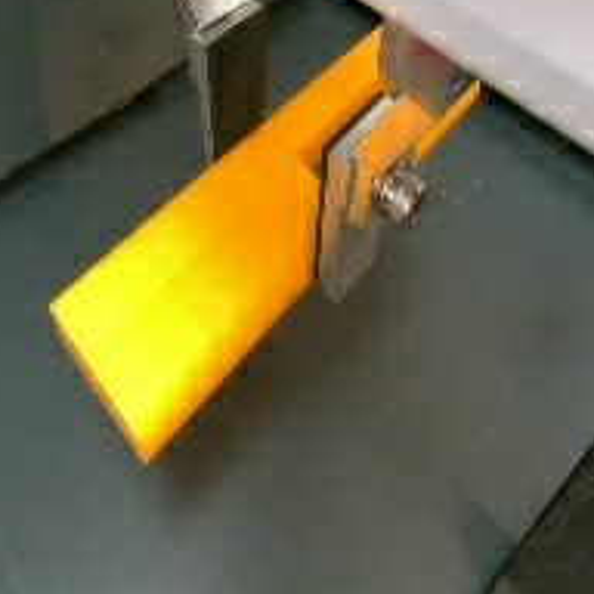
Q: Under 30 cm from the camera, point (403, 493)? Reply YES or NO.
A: YES
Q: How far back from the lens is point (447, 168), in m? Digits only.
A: 0.223
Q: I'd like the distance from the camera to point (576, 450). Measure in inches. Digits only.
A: 6.5
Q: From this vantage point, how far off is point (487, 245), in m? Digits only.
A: 0.203
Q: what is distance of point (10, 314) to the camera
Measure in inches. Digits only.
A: 6.8
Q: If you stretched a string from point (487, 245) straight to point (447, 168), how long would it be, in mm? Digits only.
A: 36
